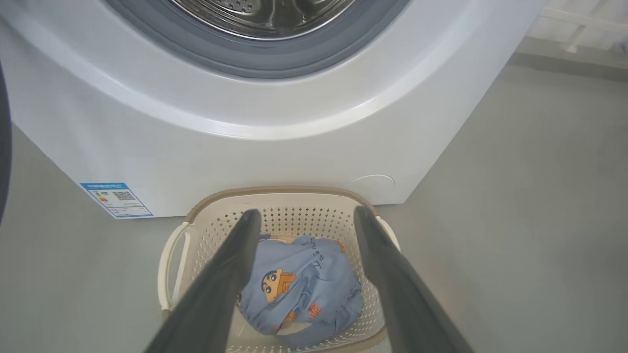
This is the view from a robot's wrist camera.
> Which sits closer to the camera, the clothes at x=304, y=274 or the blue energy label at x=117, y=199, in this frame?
clothes
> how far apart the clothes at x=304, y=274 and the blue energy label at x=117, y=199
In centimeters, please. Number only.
31.9
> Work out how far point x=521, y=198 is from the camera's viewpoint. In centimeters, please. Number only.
57.8
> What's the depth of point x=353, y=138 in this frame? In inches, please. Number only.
13.3
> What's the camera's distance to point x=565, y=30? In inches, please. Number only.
42.4
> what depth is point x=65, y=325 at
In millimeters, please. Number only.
325
